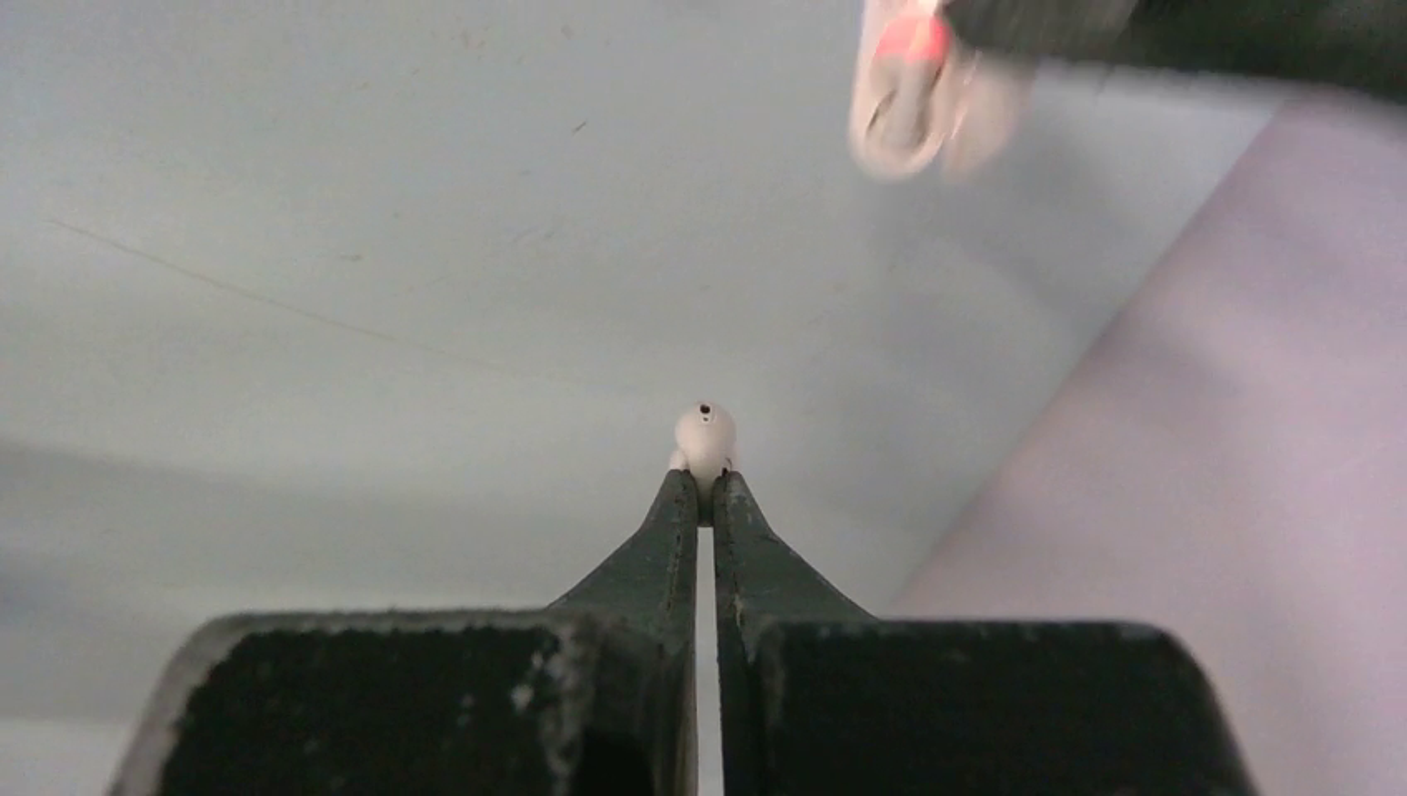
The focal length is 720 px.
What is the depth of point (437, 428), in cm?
35.2
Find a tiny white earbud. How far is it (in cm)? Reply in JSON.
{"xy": [704, 435], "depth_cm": 14.3}
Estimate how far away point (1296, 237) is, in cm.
50.1
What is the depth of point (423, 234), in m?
0.30
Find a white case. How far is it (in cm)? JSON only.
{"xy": [918, 103], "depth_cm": 16.0}
